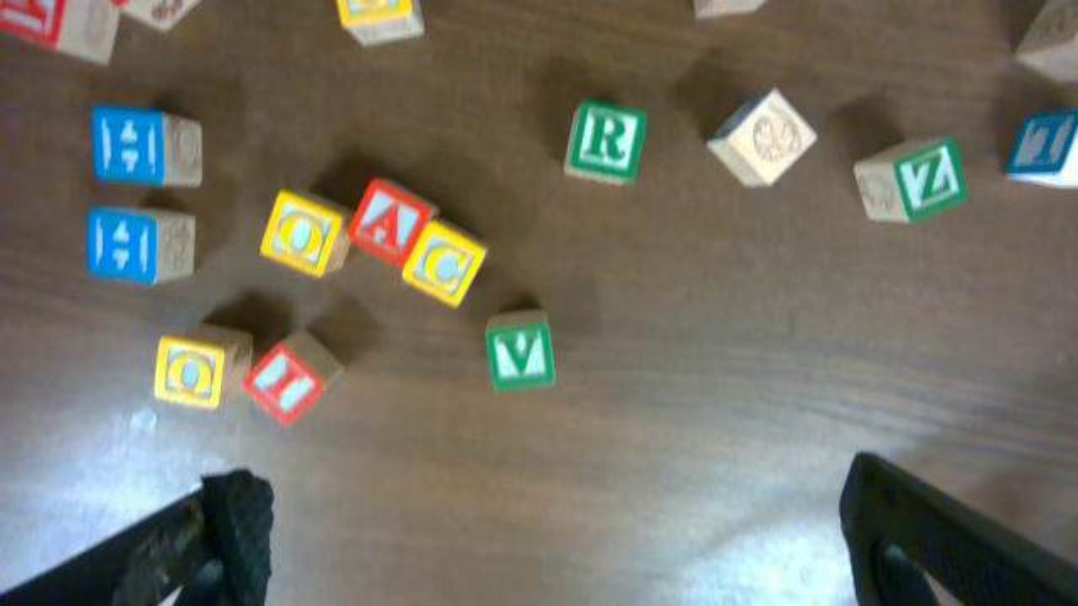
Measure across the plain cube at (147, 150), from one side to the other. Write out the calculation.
Actual size ≈ 3.3 cm
Opposite edges: (147, 110), (147, 186)
Size in pixels = 186 - 110 = 76 px
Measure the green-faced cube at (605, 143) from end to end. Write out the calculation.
Actual size ≈ 3.2 cm
Opposite edges: (599, 179), (613, 106)
Size in pixels = √((613 - 599)² + (179 - 106)²) = 74 px
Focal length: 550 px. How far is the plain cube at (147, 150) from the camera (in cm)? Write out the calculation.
Depth = focal length × actual size / size in pixels = 550 × 3.3 / 76 = 23.9 cm
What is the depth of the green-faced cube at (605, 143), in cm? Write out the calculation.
Depth = focal length × actual size / size in pixels = 550 × 3.2 / 74 = 23.8 cm
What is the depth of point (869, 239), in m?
0.29
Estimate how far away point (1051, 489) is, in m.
0.32
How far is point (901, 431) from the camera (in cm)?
30.9
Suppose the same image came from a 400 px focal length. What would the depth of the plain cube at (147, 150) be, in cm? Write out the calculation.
Depth = focal length × actual size / size in pixels = 400 × 3.3 / 76 = 17.4 cm
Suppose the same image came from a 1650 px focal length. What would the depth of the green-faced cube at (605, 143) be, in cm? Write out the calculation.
Depth = focal length × actual size / size in pixels = 1650 × 3.2 / 74 = 71.4 cm
